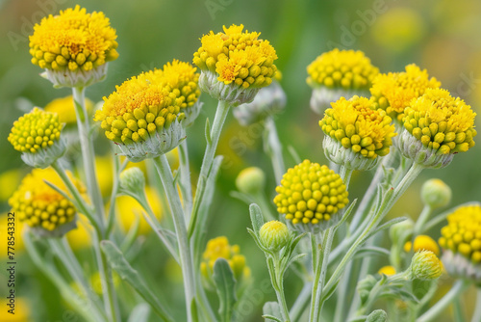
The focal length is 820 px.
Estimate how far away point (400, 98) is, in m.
0.165
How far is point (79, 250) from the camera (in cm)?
25.3
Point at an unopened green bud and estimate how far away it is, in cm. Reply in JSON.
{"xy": [425, 266], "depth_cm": 15.7}
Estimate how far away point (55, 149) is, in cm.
16.9
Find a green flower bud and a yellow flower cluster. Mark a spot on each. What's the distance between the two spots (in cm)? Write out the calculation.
Green flower bud: pixel (274, 235), depth: about 14.7 cm
Yellow flower cluster: pixel (139, 109), depth: about 14.8 cm
Offset across the image: about 3.3 cm
Depth offset = 14.8 - 14.7 = 0.1 cm
Distance = sqrt(offset across the image^2 + depth offset^2) = sqrt(3.3^2 + 0.1^2) = 3.3 cm
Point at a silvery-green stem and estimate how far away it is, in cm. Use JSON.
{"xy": [88, 154], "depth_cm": 17.5}
